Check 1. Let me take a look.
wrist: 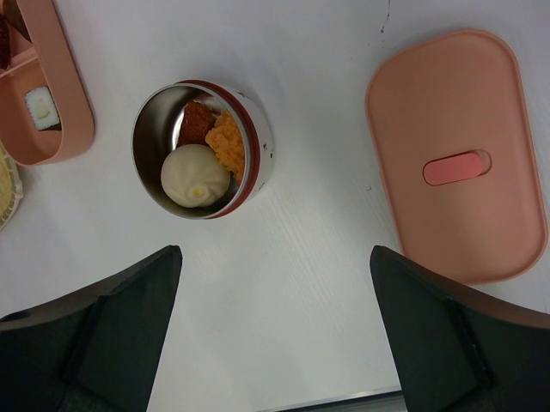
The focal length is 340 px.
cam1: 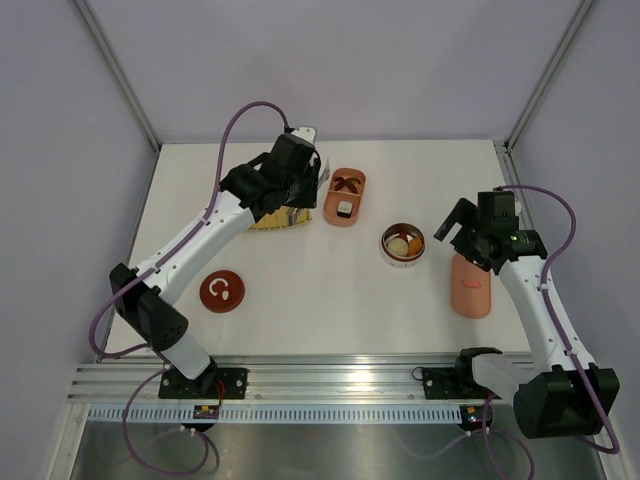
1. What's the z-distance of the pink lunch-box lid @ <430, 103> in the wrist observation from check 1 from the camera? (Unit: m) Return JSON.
{"answer_m": 0.247}
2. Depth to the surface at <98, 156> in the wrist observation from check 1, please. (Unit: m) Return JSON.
{"answer_m": 0.373}
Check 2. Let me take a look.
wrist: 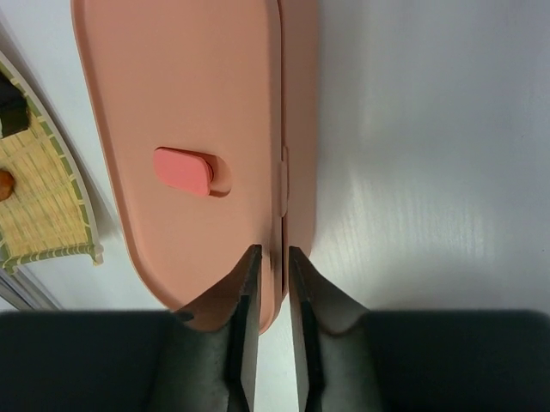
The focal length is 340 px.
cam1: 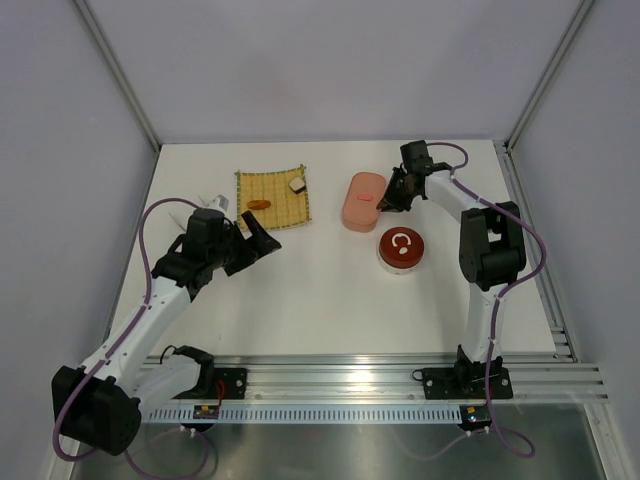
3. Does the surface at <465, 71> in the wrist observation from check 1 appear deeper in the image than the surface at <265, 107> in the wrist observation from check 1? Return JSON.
{"answer": false}
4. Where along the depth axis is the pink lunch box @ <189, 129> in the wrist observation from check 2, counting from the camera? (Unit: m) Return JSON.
{"answer_m": 0.147}
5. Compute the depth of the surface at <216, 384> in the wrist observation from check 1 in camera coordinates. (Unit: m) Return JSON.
{"answer_m": 0.403}
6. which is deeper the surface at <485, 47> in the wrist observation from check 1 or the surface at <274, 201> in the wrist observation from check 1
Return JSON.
{"answer": "surface at <274, 201> in the wrist observation from check 1"}
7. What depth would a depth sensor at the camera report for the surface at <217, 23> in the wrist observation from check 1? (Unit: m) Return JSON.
{"answer_m": 0.290}
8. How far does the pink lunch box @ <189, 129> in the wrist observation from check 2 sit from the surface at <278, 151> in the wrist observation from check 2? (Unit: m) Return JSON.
{"answer_m": 0.044}
